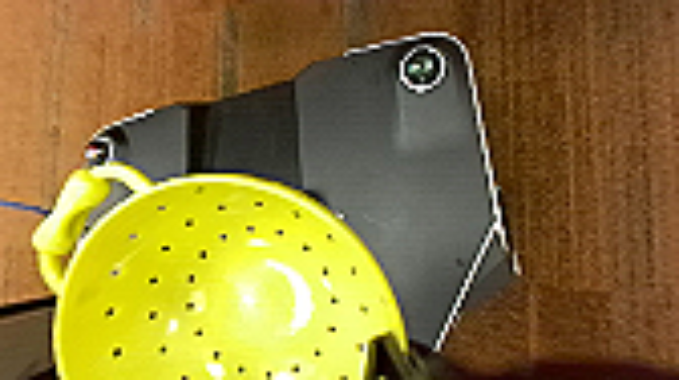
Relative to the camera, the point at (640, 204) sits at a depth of 0.593 meters.
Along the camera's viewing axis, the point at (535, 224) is 0.638 meters out.
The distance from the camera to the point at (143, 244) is 0.135 meters.
